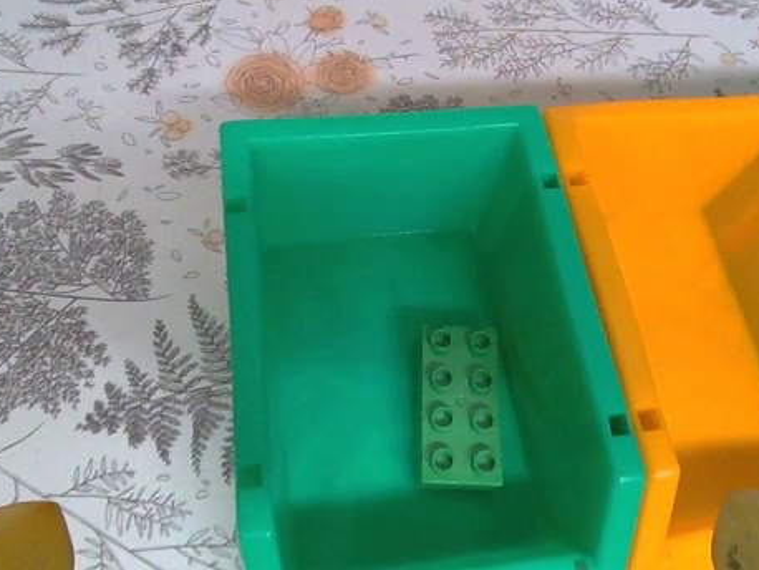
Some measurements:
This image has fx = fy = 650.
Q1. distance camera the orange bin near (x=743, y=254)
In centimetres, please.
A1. 30.4 cm.

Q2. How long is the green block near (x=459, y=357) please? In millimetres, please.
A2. 63 mm.

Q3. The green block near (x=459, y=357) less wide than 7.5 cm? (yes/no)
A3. Yes.

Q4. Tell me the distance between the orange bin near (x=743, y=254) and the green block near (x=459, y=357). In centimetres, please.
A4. 15.3 cm.

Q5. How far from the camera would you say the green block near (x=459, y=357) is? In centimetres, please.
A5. 26.2 cm.

